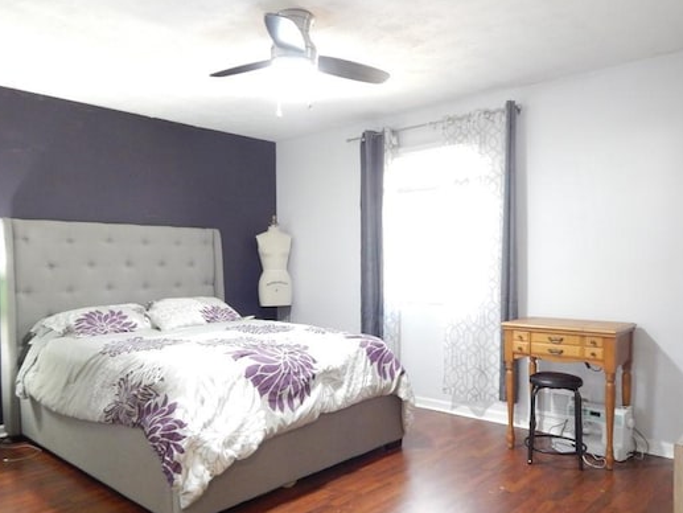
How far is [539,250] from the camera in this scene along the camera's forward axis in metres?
3.78

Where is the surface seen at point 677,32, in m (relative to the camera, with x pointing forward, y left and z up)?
(2.94, -1.78, 1.19)

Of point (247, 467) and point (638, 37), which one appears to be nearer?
point (247, 467)

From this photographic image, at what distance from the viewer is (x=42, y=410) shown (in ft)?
10.8

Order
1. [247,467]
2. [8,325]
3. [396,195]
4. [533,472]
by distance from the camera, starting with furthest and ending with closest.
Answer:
[396,195] > [8,325] > [533,472] > [247,467]

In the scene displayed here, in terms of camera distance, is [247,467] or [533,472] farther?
[533,472]

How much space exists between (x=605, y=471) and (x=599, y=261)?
130 cm

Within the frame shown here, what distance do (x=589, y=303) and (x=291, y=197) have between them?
2956mm

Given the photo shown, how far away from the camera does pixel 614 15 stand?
2725 mm

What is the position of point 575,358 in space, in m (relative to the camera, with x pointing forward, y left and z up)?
(3.12, -1.36, -0.59)

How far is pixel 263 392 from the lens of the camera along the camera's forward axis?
2.56 metres

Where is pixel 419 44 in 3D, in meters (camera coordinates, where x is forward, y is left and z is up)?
(3.07, -0.43, 1.17)

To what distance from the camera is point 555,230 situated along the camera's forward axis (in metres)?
3.71

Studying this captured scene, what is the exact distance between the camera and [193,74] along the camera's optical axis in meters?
3.52

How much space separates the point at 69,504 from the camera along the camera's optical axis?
2.61 metres

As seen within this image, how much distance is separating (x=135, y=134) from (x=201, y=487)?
3108mm

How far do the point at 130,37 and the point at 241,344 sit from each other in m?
1.72

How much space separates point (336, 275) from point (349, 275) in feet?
0.53

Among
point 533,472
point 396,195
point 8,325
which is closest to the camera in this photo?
point 533,472

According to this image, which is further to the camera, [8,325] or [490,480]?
[8,325]

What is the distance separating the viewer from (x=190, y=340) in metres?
3.09

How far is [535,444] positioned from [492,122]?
2.24 meters

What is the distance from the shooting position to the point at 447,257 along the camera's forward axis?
13.8 feet
